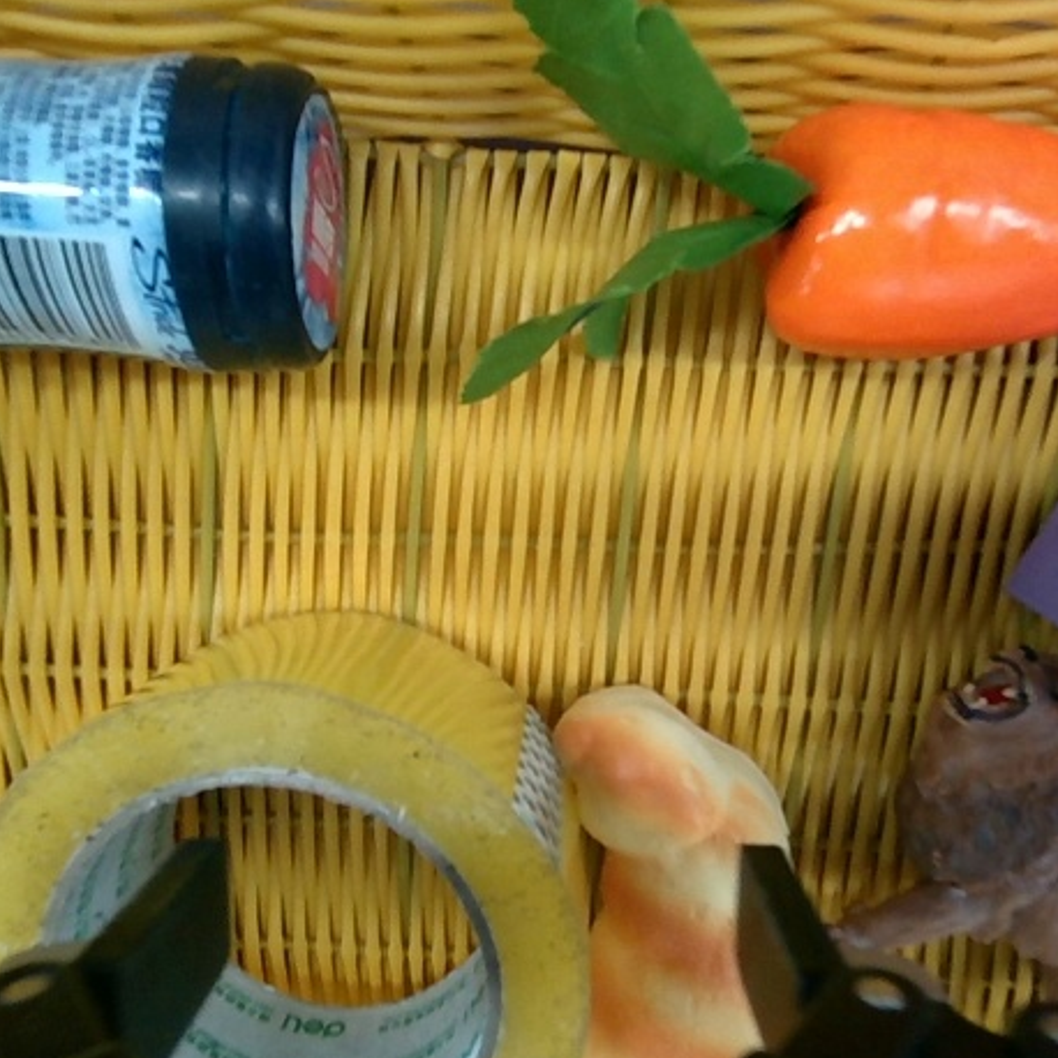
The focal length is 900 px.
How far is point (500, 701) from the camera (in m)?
0.182
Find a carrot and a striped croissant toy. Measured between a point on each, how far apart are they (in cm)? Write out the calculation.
Carrot: at (952, 232), depth ≈ 14.1 cm
Striped croissant toy: at (671, 798), depth ≈ 17.6 cm
Gap in the image plane ≈ 10.8 cm
Depth gap = 17.6 - 14.1 = 3.5 cm
Total distance = √(gap in the image plane² + depth gap²) = √(10.8² + 3.5²) = 11.4 cm
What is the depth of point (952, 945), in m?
0.209
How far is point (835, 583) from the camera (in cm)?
19.5
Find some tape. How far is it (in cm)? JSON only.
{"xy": [352, 710], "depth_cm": 14.5}
